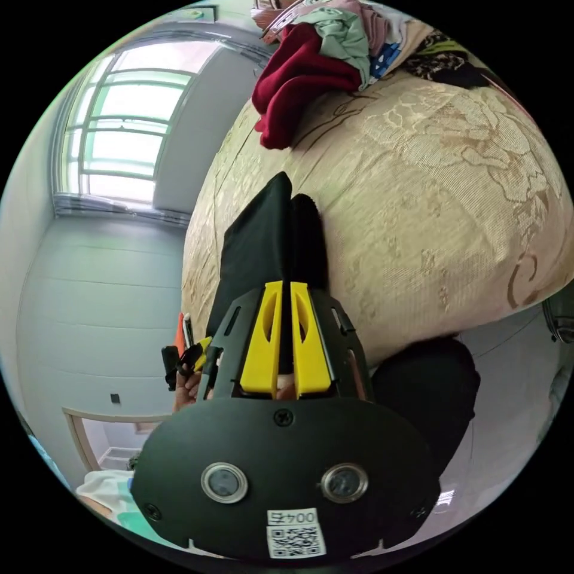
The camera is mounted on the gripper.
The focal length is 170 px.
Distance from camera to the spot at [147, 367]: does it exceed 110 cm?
Yes.

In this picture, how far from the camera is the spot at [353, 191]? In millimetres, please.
245

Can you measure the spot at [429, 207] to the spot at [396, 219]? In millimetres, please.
50

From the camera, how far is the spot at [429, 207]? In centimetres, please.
15.0

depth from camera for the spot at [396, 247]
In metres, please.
0.186

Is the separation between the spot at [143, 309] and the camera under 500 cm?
Yes.

